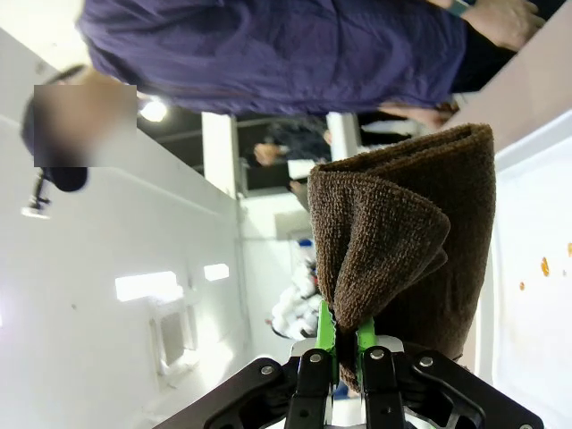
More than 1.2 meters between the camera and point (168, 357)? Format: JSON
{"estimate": true}

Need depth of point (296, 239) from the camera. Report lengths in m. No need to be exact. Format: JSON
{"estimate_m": 6.29}

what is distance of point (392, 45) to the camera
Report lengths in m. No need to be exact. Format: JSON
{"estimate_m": 0.42}

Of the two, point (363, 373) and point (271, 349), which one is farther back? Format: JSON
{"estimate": "point (271, 349)"}

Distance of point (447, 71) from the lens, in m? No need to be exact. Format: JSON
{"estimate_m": 0.45}

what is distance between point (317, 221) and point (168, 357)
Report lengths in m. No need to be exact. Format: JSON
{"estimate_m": 3.20}

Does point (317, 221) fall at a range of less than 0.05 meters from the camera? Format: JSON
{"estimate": false}

